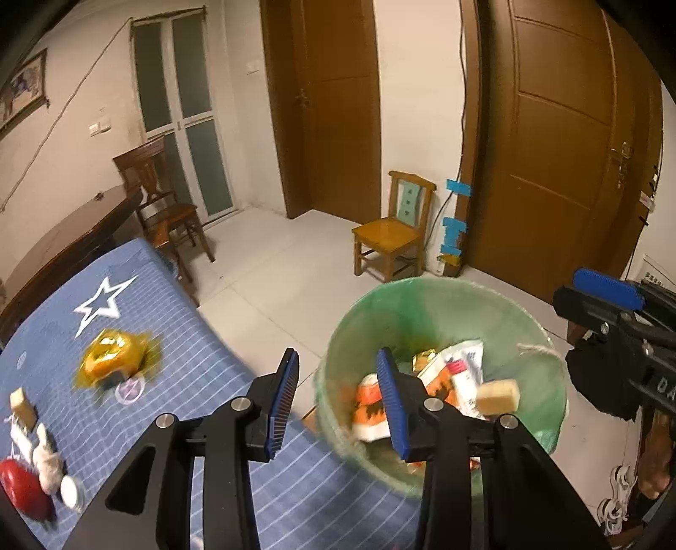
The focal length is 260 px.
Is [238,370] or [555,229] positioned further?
[555,229]

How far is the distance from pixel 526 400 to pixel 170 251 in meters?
1.518

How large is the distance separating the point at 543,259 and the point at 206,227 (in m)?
2.432

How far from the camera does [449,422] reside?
6.5cm

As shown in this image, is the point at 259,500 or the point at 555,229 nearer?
the point at 259,500

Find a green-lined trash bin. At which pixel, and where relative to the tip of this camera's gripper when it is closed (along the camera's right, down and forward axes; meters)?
[545,368], offset (0.218, 0.049, 0.068)

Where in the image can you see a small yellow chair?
(393, 237)

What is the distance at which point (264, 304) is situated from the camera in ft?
4.097

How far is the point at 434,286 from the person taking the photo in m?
0.280

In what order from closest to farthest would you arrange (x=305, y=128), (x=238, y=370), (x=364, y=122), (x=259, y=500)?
1. (x=259, y=500)
2. (x=238, y=370)
3. (x=364, y=122)
4. (x=305, y=128)

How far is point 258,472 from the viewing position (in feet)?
0.438

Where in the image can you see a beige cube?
[21, 406]

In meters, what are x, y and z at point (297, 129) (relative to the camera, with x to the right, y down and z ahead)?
(-0.290, -1.134, 1.587)

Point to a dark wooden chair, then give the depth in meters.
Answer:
(165, 207), 1.561 meters

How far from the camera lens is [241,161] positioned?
6.452 feet

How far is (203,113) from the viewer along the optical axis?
5.004 feet

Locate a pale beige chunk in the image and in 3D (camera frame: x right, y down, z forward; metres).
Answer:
[497, 396], at (0.172, 0.116, 0.224)

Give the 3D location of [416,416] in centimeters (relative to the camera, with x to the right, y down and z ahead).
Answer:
(2.5, 4.0, 7.2)

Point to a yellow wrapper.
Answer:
[112, 360]

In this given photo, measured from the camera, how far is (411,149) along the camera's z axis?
1.021m

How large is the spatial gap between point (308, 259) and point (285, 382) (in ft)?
4.731

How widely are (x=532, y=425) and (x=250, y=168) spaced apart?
2.318 metres

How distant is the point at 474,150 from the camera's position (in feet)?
2.726
